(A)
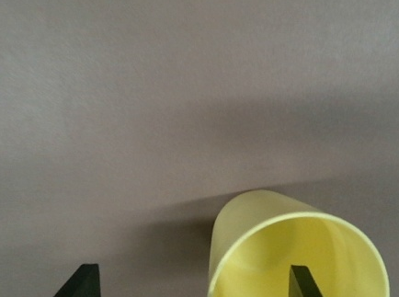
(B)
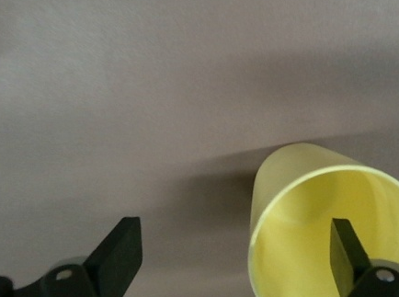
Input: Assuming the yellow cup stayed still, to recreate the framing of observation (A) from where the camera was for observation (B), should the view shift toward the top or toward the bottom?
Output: toward the top
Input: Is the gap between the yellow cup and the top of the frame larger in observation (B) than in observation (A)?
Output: no
